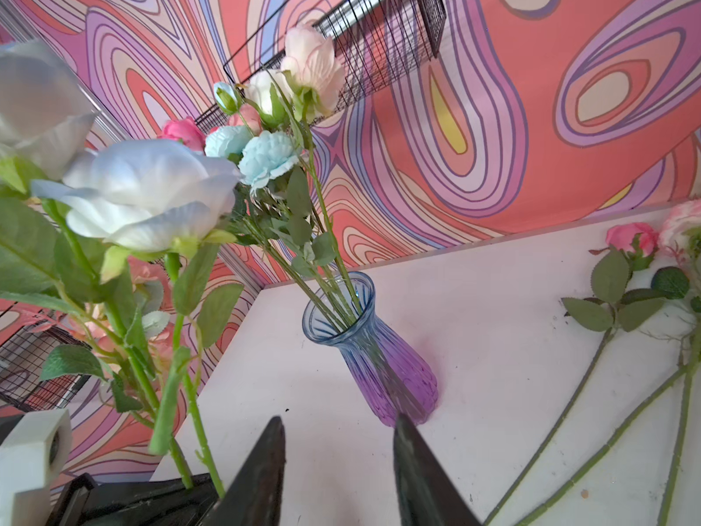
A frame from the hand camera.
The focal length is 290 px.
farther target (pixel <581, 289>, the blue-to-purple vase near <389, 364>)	pixel <581, 289>
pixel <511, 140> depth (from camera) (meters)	0.515
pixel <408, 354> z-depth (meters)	0.407
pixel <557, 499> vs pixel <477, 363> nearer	pixel <557, 499>
